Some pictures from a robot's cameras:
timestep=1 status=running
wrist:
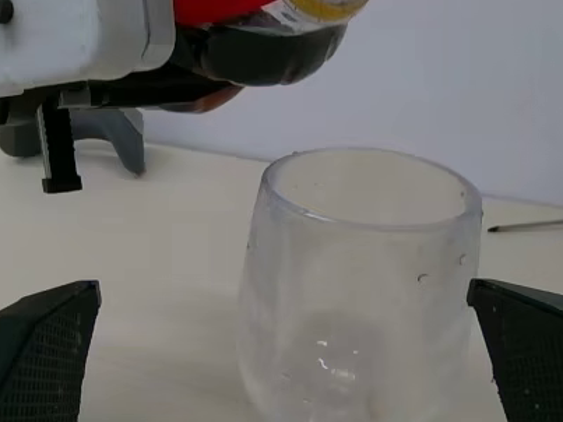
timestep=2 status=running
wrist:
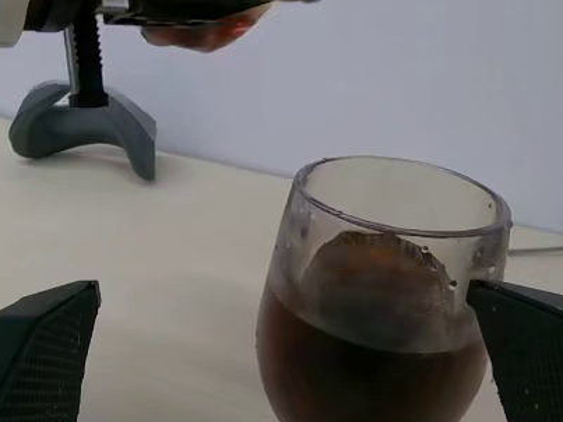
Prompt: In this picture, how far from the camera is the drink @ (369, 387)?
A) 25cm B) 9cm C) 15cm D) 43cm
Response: C) 15cm

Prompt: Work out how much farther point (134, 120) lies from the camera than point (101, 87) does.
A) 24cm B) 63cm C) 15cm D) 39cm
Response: D) 39cm

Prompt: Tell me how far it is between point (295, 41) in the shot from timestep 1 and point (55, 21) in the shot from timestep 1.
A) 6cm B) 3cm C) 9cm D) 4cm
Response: A) 6cm

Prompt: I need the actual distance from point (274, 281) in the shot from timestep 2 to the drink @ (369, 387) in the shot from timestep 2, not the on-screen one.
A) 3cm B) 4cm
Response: B) 4cm

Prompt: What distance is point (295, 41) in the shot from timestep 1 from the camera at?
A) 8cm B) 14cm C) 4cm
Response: B) 14cm

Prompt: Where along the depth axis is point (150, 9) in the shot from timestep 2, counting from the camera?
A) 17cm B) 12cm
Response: A) 17cm

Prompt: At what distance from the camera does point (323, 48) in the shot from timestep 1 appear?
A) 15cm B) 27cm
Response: A) 15cm

